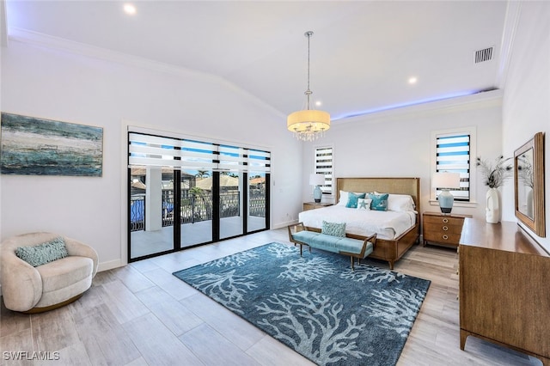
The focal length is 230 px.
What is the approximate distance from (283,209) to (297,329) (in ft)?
15.0

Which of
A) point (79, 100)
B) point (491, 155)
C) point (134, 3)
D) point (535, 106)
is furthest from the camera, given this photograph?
point (491, 155)

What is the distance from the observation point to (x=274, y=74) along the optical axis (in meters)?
4.55

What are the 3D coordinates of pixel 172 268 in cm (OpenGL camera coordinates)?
(-161, -134, -365)

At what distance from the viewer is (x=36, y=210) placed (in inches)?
120

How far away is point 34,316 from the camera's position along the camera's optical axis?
7.80ft

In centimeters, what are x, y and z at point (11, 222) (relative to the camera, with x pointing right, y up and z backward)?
(-325, -48, -288)

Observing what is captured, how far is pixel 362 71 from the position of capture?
4234 millimetres

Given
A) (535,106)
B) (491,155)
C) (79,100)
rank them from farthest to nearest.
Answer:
(491,155) → (79,100) → (535,106)

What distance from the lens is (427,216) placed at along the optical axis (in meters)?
4.68

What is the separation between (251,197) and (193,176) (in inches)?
66.1

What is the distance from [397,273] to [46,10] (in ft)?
18.4

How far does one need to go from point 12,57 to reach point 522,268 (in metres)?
5.63

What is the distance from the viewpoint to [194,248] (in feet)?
15.2

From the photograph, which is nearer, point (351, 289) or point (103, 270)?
point (351, 289)

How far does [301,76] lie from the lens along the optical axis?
455 cm

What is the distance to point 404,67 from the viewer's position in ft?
13.0

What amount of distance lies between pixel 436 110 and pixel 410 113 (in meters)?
0.49

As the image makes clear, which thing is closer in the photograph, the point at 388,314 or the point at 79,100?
the point at 388,314

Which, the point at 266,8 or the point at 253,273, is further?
the point at 253,273

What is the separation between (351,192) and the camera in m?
5.76

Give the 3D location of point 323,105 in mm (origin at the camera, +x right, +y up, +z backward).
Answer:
(1185, 1897, -5680)

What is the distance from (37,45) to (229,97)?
3.05 meters
